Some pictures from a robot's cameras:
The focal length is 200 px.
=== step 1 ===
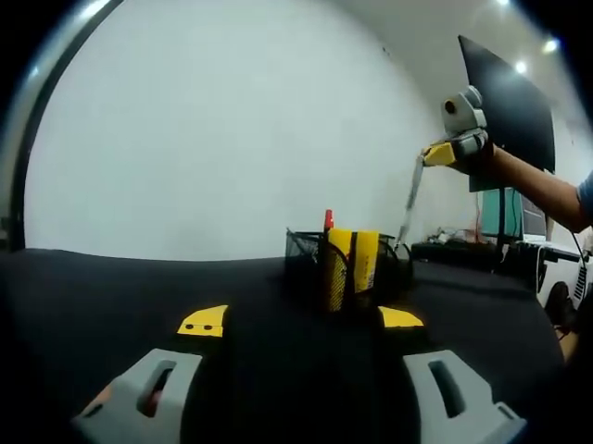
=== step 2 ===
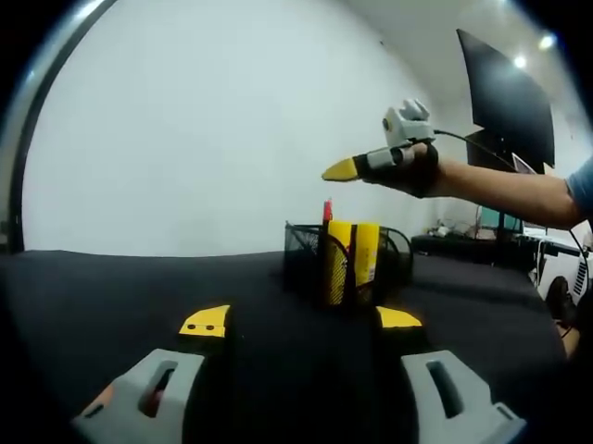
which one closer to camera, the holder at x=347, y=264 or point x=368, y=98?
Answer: the holder at x=347, y=264
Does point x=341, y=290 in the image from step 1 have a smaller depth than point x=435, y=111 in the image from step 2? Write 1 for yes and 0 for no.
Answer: 1
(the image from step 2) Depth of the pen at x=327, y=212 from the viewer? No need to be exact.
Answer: 10 inches
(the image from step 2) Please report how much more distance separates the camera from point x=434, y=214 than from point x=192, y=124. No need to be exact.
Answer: 42 inches
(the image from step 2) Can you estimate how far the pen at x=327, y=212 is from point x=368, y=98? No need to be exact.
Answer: 35 inches
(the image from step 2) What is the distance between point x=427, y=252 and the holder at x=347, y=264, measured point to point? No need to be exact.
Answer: 47 inches
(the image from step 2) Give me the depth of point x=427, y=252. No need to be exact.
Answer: 43 inches
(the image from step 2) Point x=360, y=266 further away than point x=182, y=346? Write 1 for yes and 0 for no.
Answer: 1
